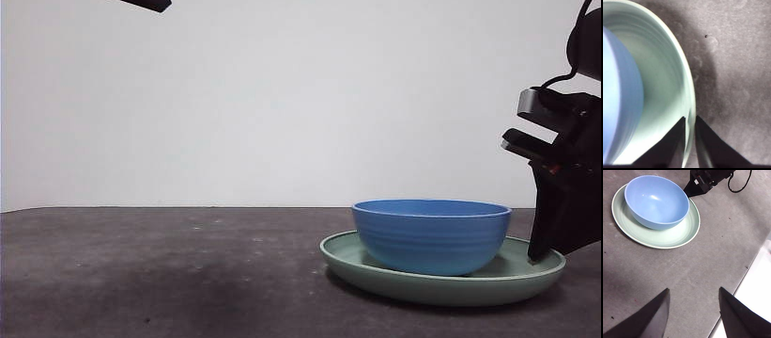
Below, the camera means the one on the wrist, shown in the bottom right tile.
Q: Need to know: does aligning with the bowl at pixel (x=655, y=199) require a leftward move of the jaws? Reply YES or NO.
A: YES.
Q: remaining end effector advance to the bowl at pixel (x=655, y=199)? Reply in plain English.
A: The bowl at pixel (x=655, y=199) is 32.0 centimeters ahead.
